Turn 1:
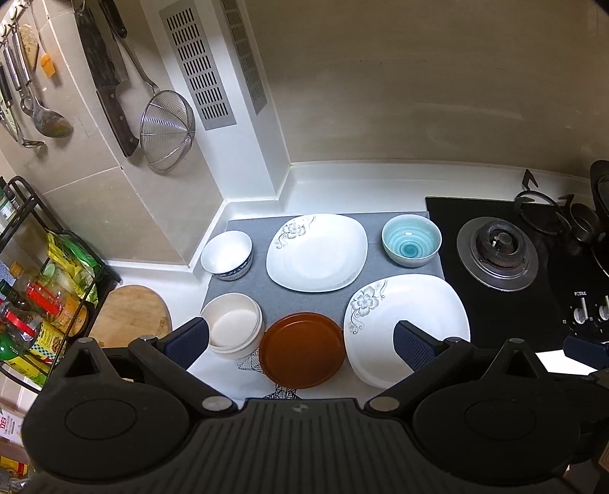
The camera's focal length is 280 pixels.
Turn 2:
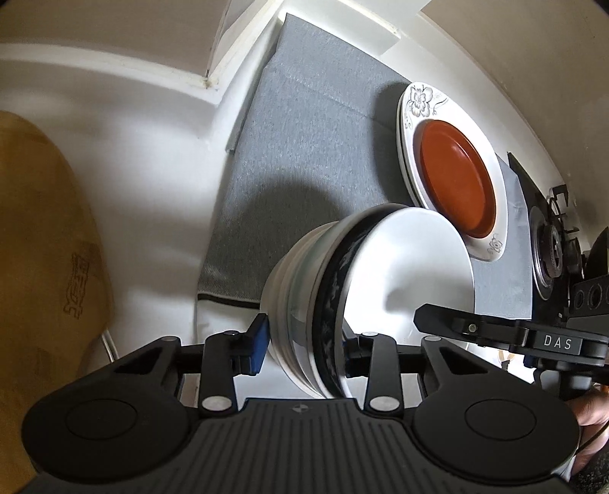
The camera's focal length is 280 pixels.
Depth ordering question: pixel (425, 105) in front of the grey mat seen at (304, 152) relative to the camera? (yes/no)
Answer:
no
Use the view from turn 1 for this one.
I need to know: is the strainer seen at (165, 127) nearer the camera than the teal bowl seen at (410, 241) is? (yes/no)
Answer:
yes
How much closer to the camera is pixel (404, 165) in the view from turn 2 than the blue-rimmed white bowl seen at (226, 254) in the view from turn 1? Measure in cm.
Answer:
35.1cm
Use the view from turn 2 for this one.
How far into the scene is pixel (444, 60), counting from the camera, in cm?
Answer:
38.5cm
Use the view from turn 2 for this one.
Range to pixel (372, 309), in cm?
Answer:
18.5cm
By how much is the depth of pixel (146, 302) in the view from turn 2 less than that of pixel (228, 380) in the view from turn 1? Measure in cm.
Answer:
29.5cm
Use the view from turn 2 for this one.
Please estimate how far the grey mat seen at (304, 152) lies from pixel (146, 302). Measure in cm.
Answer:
17.4cm
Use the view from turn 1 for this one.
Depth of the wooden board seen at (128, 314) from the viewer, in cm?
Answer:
59.8cm
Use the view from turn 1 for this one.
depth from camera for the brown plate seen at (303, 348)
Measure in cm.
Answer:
47.9cm
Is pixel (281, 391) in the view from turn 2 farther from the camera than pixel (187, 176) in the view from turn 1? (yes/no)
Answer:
no
